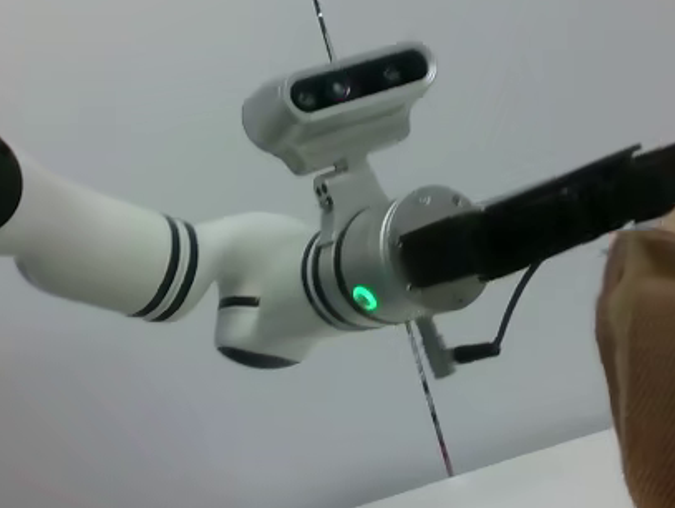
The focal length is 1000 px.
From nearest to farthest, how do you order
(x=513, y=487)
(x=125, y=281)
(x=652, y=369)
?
(x=652, y=369) → (x=125, y=281) → (x=513, y=487)

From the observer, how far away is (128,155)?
2.615ft

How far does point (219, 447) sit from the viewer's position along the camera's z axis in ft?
2.679

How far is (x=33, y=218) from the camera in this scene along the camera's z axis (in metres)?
0.482

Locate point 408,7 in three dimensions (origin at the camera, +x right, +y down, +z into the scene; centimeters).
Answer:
(5.8, -20.0, 81.2)

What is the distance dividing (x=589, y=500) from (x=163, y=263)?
0.358m

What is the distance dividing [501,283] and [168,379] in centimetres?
28.5

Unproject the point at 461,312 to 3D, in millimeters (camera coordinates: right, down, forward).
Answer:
(104, 49, 836)

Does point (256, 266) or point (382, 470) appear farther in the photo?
point (382, 470)

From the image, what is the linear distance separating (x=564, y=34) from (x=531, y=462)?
351mm

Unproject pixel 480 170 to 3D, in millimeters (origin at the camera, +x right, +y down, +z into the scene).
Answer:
(118, -69, 827)

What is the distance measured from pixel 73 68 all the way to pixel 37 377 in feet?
0.798

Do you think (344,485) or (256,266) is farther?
(344,485)

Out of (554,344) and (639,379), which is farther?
(554,344)

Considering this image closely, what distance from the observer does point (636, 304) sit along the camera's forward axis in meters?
0.299

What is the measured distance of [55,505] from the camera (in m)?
0.803

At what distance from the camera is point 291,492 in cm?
82.4

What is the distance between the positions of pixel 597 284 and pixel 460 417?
0.161 metres

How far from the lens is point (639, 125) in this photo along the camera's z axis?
838 millimetres

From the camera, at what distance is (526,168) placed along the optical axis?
2.725 ft

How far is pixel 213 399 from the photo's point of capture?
81.5 centimetres

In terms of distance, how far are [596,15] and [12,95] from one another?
0.474 metres

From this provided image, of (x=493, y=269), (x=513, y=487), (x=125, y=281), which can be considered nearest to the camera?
(x=493, y=269)
